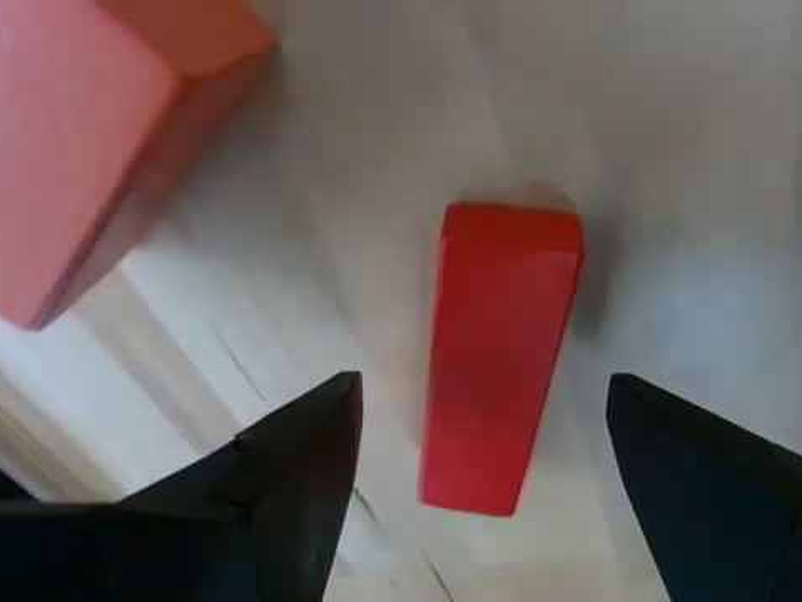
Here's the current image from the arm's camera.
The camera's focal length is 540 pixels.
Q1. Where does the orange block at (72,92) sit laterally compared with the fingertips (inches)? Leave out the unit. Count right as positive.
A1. -2.2

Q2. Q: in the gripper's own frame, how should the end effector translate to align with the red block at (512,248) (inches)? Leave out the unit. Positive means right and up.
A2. 0.0, 1.3

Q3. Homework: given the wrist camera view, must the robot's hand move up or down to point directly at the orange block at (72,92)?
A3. up

